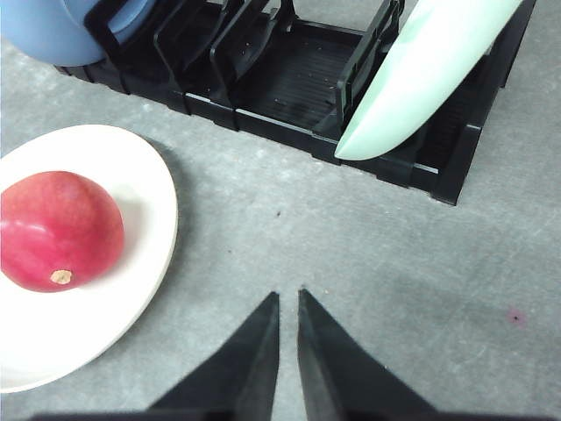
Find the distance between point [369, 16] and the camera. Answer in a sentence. The depth is 354 millimetres.
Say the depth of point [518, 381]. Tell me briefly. About 210 millimetres.
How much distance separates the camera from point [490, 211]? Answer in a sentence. It's roughly 253 millimetres from the lens.
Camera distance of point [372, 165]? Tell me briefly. Somewhere near 272 millimetres.
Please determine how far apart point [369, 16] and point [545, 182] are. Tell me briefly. Best guess: 206 millimetres.
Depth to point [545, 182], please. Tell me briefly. Around 254 millimetres.
